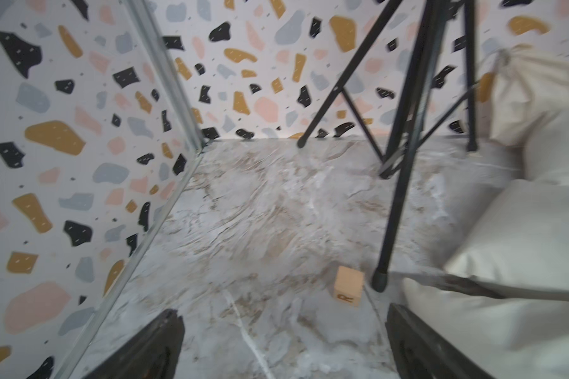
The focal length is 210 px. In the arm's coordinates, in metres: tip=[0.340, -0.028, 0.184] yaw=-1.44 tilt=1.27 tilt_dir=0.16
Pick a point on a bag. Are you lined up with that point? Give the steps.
Bag: at (526, 245)
Where the gripper would land, going straight down: below the picture
Error right in the picture ≈ 0.232 m
Error up in the picture ≈ 0.085 m
Picture right, in the arm's axes = (cos(yaw), sin(yaw)) = (cos(-1.44), sin(-1.44)) = (0.130, -0.991)
Picture up, in the arm's axes = (-sin(yaw), cos(yaw)) = (0.991, 0.130)
Move = error right * picture right + error up * picture up = 0.232 * (0.130, -0.991) + 0.085 * (0.991, 0.130) = (0.114, -0.219) m
Goal = tip + move = (0.340, -0.028) + (0.114, -0.219) = (0.454, -0.247) m
Length of the move = sqrt(0.114^2 + (-0.219)^2) = 0.247 m
Lined up (within 0.02 m)? 0.247 >= 0.02, so no
